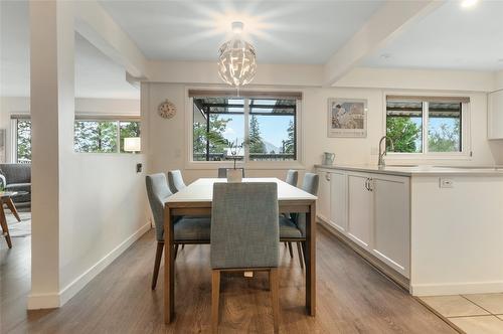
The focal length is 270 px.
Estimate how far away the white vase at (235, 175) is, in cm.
230.7
